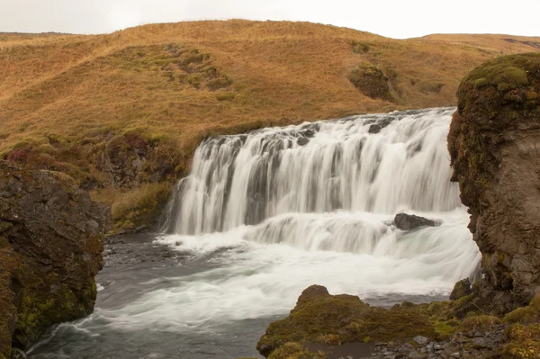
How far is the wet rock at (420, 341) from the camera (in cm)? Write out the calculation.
Edges: (413, 338), (428, 342)
True size ≈ 25.7 cm
Apparent size = √((428 − 413)² + (342 − 338)²) = 16 px
Focal length ≈ 530 px
Depth = focal length × true size ÷ apparent size = 530 × 25.7 ÷ 16 = 851.3 cm
